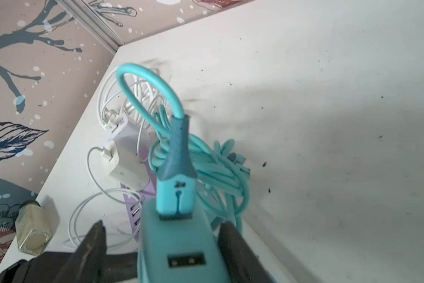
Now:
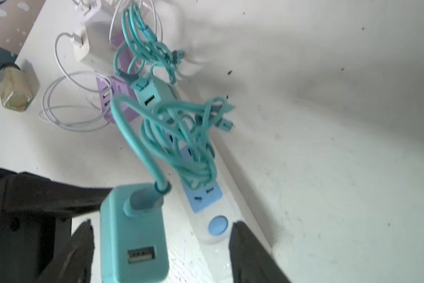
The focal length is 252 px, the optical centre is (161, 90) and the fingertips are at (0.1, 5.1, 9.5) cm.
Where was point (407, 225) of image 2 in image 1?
out of view
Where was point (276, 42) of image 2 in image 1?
[302, 125]
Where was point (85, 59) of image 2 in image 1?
[114, 172]
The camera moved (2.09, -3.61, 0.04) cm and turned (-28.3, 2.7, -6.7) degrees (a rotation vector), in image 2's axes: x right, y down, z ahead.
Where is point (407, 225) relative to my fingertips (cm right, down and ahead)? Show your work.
In image 1: out of view, so can't triangulate
Depth ≈ 18.3 cm
Right of the camera ≈ 17.9 cm
Down from the camera ≈ 9.2 cm
Offset = (right, down, depth) - fingertips = (17.9, 9.2, 18.3) - (0.1, 5.1, 9.5) = (17.8, 4.1, 8.8) cm
Would closing now pinch that exact spot? no
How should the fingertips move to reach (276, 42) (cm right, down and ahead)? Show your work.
In image 1: (302, 125)
Lens distortion: small, but non-square pixels can throw off triangulation
Depth ≈ 27.4 cm
Right of the camera ≈ 12.6 cm
Down from the camera ≈ -4.9 cm
Offset = (right, down, depth) - fingertips = (12.6, -4.9, 27.4) - (0.1, 5.1, 9.5) = (12.5, -10.0, 17.9) cm
Would closing now pinch that exact spot? no
